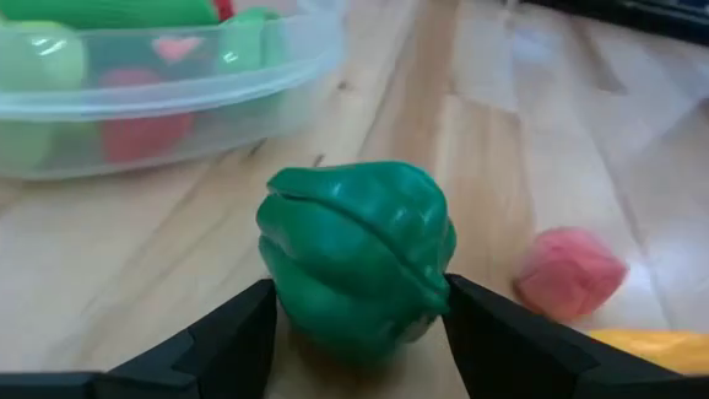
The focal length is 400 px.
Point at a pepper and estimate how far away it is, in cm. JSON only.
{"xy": [356, 257], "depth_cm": 8.4}
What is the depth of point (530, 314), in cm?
7.9
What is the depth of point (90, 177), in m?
0.143
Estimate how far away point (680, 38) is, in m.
0.428
